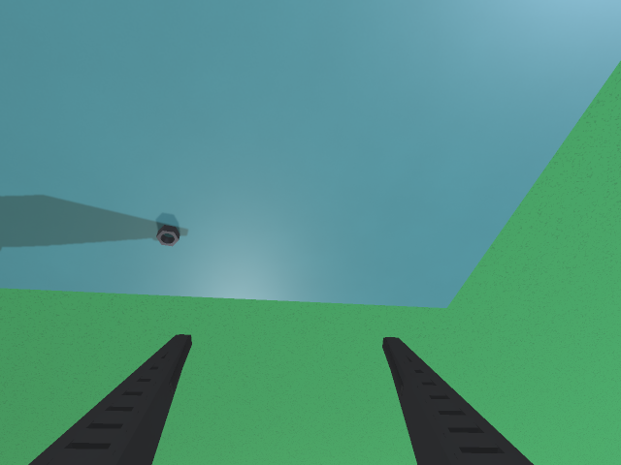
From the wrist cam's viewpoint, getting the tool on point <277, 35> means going up.
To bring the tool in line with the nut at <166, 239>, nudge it left.
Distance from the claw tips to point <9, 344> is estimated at 217 millimetres.
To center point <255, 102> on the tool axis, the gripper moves 13 millimetres to the left and 75 millimetres up.
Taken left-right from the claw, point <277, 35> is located 4 millimetres to the left.
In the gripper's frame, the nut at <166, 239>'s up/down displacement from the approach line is 7 millimetres up.
